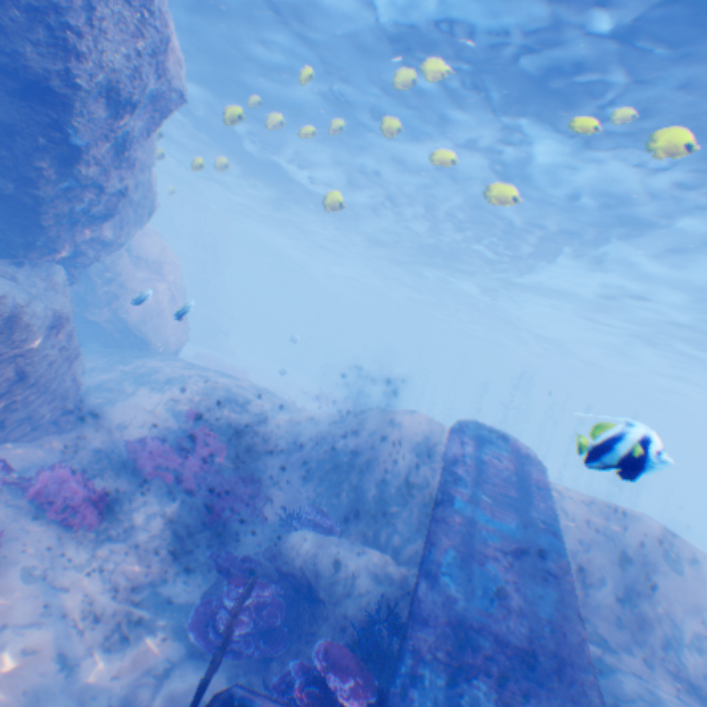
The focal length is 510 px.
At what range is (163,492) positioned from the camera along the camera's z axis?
1094 cm

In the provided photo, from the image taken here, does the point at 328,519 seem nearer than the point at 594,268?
Yes

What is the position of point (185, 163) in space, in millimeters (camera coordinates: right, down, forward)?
(-12208, -13786, 34768)

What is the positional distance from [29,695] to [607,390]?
8653cm

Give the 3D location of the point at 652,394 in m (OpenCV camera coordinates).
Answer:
(36.13, 4.57, 66.72)

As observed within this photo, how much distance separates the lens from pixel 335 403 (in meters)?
40.6

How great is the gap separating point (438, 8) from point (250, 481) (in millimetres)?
12017

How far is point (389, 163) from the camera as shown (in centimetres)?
2215

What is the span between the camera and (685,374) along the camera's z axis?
46.6 metres

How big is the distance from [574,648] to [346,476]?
5.55 meters

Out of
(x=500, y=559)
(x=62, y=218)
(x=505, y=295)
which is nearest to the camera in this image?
(x=500, y=559)

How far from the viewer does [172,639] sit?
25.1ft

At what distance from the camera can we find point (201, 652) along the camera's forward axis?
25.3ft

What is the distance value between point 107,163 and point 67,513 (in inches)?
265

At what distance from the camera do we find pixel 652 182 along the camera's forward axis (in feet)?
54.4

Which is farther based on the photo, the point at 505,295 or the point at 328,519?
the point at 505,295

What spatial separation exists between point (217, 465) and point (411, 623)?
6627 mm

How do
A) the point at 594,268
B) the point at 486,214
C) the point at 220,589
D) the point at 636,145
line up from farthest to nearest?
the point at 594,268
the point at 486,214
the point at 636,145
the point at 220,589

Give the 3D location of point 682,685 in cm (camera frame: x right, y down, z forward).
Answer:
(500, 506, 884)

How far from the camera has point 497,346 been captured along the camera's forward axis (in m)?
76.7

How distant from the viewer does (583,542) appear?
35.0 feet

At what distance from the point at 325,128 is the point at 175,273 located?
29.7 ft

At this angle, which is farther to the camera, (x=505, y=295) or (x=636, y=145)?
(x=505, y=295)
